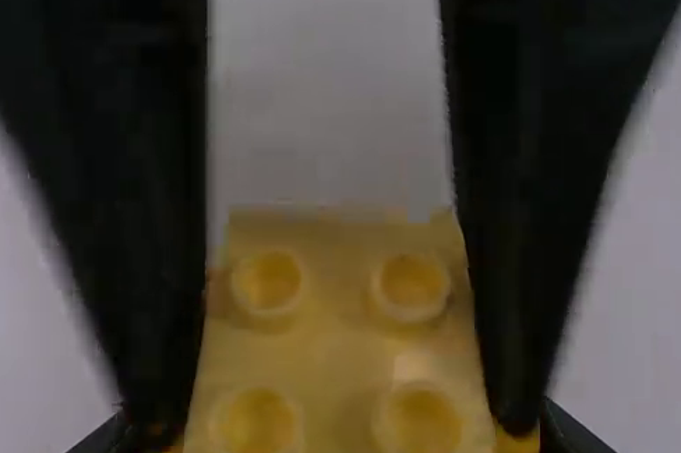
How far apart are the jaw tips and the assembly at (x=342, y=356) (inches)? 1.5 inches
